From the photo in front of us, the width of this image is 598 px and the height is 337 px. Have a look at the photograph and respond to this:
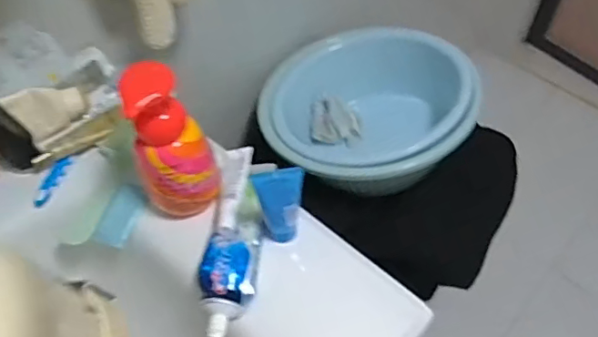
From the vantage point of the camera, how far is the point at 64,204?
1.854ft

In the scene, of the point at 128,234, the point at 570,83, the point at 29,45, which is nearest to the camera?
the point at 128,234

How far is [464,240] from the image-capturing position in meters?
0.891

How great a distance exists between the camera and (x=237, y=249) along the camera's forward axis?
500 mm

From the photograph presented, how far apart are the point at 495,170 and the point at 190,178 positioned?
0.573 meters

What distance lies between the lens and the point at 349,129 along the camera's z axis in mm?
926

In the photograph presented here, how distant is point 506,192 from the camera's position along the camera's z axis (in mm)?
879

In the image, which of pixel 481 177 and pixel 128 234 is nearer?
pixel 128 234

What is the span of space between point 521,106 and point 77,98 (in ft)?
4.851

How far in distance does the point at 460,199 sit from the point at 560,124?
3.271 ft

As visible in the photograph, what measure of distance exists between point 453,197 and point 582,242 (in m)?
1.012

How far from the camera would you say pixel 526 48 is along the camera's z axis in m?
1.644

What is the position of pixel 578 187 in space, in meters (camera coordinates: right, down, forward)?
(0.893, 0.059, 1.681)

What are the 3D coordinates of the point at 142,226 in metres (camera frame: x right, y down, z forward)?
(-0.157, 0.059, 0.553)

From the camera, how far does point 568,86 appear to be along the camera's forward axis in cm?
163.9

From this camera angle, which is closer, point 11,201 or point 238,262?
point 238,262

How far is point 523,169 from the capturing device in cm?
176.3

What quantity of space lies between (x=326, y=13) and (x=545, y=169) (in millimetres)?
939

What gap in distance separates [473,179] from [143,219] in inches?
21.98

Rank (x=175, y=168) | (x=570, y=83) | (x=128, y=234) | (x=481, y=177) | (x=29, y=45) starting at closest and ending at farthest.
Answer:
(x=175, y=168) < (x=128, y=234) < (x=29, y=45) < (x=481, y=177) < (x=570, y=83)

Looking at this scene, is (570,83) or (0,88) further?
(570,83)

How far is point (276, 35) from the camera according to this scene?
4.230 ft

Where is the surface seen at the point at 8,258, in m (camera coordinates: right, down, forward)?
(-0.151, 0.047, 0.288)
